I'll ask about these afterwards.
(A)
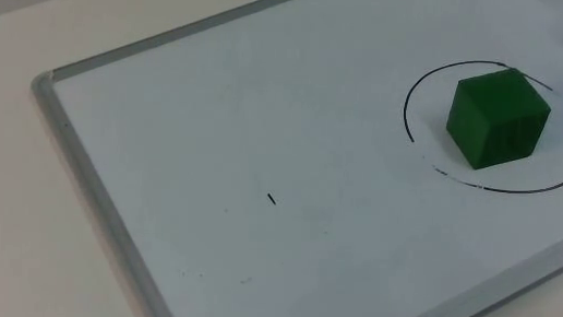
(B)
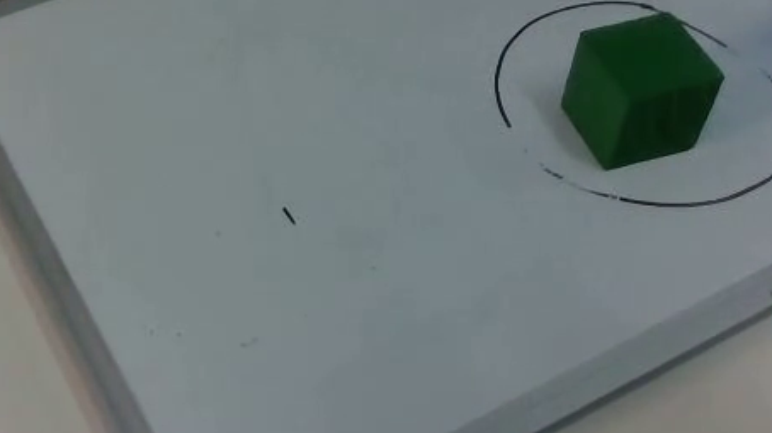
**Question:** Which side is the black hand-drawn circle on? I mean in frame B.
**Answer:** Right

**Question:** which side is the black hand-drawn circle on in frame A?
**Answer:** Right

